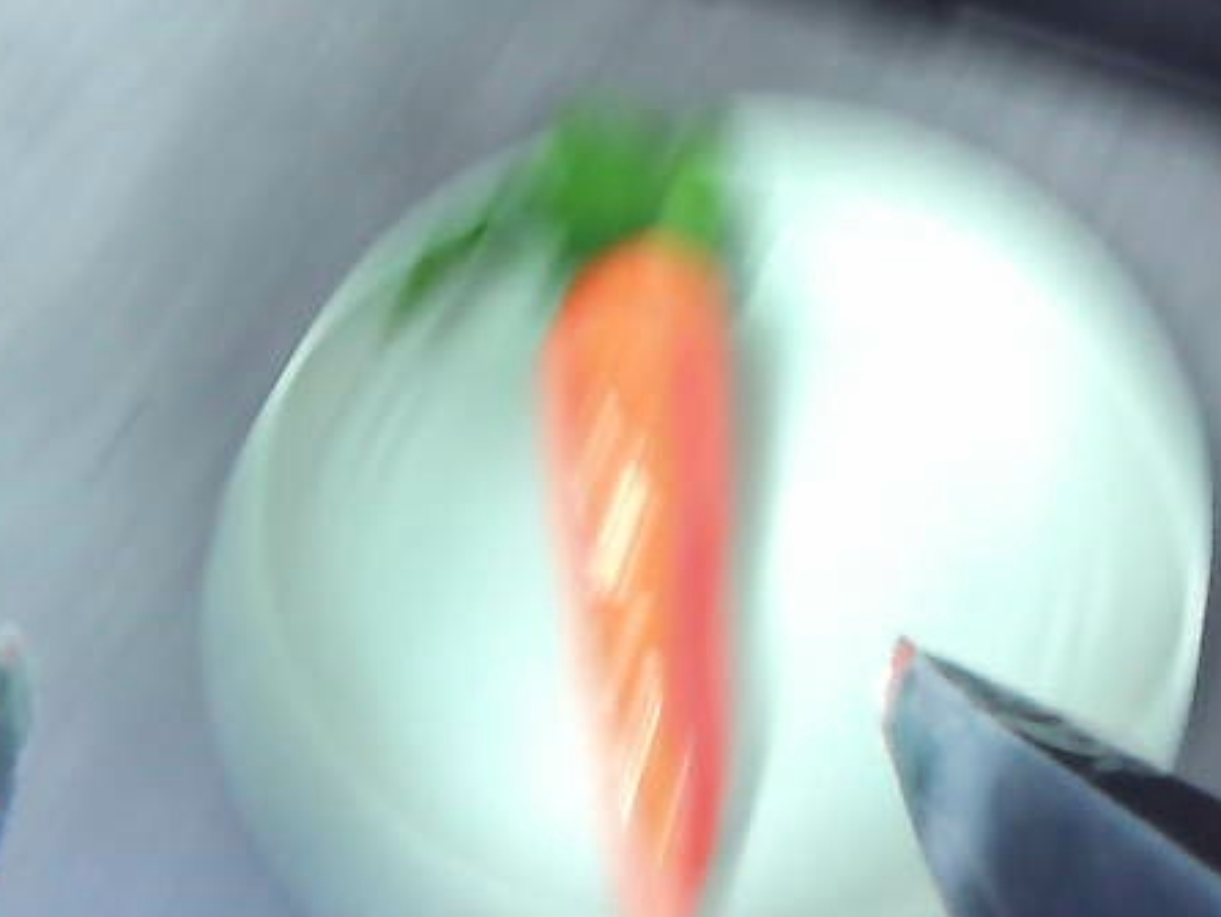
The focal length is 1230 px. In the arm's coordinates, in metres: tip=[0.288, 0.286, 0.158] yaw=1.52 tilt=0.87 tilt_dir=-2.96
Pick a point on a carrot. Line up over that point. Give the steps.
Carrot: pixel (641, 524)
Going straight down, the gripper lands at: (631, 855)
Gap right in the image: about 0.010 m
Gap up in the image: about 0.057 m
Image right, in the arm's axes = (cos(yaw), sin(yaw)) = (cos(1.52), sin(1.52)) = (0.051, 0.999)
Image up, in the arm's axes = (-sin(yaw), cos(yaw)) = (-0.999, 0.051)
Move = gap right * image right + gap up * image up = 0.010 * (0.051, 0.999) + 0.057 * (-0.999, 0.051) = (-0.056, 0.013) m
Target = tip + move = (0.288, 0.286) + (-0.056, 0.013) = (0.232, 0.299) m
Length of the move = sqrt((-0.056)^2 + 0.013^2) = 0.057 m
Lined up before the move (within 0.02 m)? 0.057 >= 0.02, so no
